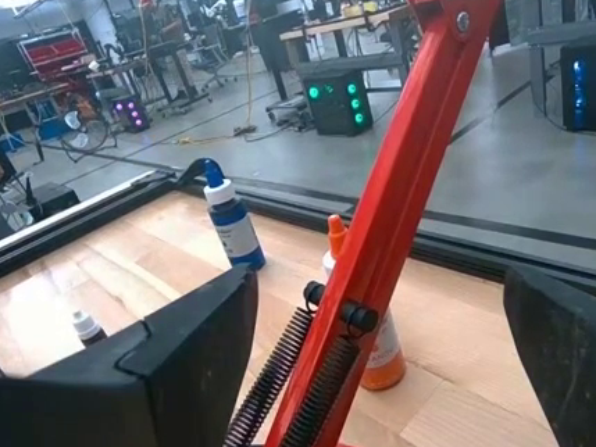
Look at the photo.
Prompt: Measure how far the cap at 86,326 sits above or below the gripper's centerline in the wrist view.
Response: Down by 7 inches.

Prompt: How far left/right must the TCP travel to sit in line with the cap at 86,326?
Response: Left by 9 inches.

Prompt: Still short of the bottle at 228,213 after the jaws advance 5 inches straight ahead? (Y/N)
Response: Y.

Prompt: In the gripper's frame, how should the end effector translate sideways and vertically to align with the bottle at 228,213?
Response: Left by 5 inches / down by 4 inches.

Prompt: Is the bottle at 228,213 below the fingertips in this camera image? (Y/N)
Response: N.

